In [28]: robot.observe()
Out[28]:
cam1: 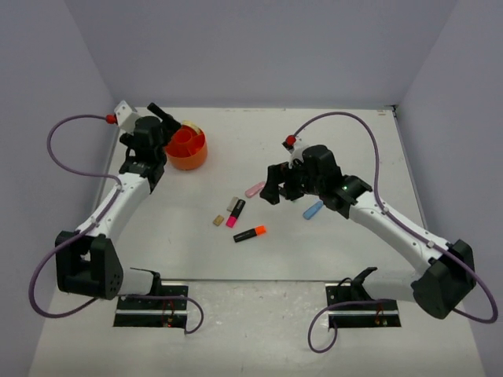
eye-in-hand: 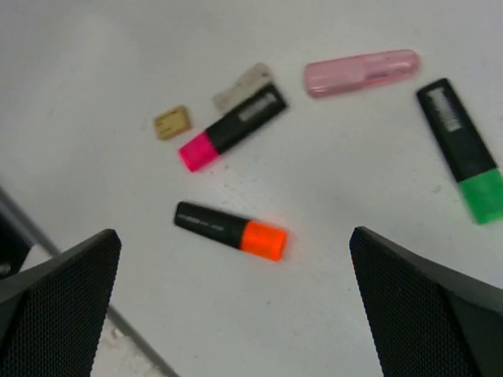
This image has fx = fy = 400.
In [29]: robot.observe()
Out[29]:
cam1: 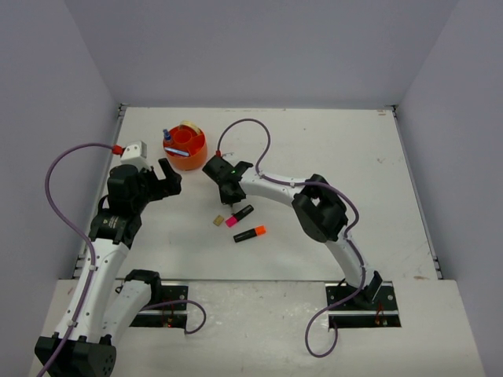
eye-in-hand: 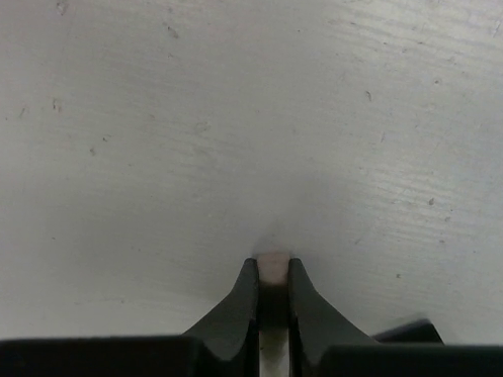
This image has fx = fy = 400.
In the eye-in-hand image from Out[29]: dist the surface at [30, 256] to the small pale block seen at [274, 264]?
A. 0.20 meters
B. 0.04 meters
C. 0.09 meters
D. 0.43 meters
C.
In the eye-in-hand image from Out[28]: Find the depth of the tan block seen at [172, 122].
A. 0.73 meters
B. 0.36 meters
B.
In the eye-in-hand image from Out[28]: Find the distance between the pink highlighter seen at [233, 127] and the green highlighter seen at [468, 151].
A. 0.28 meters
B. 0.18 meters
B.
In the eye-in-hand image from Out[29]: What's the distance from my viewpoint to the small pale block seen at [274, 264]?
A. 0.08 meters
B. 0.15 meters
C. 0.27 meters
B.
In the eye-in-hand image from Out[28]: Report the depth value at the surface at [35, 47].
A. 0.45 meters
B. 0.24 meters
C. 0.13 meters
A.
